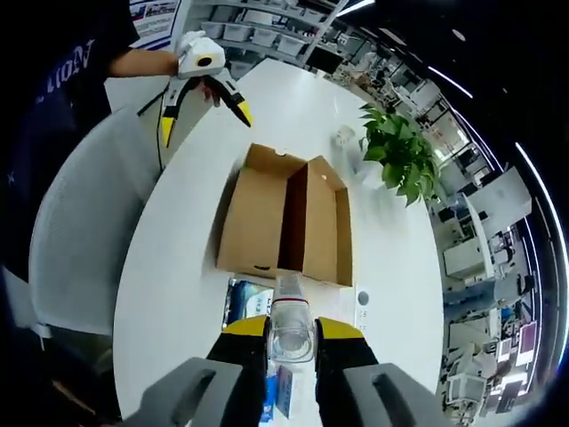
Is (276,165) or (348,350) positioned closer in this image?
(348,350)

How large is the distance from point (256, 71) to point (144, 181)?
3.145ft

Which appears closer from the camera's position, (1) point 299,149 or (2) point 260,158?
(2) point 260,158

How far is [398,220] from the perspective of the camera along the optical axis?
2.296 ft

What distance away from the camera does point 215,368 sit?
0.050 m

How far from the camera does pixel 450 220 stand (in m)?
2.881

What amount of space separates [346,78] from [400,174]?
203.78 inches

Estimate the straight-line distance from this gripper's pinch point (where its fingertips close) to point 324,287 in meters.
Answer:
0.332

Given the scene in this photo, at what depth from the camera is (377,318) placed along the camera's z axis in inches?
18.47

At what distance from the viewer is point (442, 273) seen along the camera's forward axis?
7.103 feet

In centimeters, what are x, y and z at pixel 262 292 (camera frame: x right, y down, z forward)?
(-5.3, 10.9, 31.8)

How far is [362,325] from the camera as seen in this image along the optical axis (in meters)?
0.440

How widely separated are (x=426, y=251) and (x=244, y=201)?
32.42 inches

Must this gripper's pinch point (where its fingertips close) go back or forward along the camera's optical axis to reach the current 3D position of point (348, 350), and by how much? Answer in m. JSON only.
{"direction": "back", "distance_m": 0.057}

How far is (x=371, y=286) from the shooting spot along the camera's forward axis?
0.503m

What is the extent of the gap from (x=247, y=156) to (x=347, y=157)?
0.473 meters

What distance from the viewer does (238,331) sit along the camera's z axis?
8.4cm

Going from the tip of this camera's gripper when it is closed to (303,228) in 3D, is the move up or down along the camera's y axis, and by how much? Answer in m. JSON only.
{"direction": "up", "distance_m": 0.060}

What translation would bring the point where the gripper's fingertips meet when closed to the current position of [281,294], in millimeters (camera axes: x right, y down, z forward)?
(-20, -6, 12)

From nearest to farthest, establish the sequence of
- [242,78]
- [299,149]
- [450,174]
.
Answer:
1. [299,149]
2. [242,78]
3. [450,174]

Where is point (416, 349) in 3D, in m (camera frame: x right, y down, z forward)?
(0.466, 0.447, 0.486)

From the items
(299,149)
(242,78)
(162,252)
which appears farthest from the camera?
(242,78)

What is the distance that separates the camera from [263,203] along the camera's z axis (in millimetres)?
460

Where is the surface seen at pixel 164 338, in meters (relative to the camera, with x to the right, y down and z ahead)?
(-0.247, 0.208, 0.255)

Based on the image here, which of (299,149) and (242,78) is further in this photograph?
(242,78)

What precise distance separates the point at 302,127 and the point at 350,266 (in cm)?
56.6

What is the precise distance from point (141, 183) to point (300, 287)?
431mm
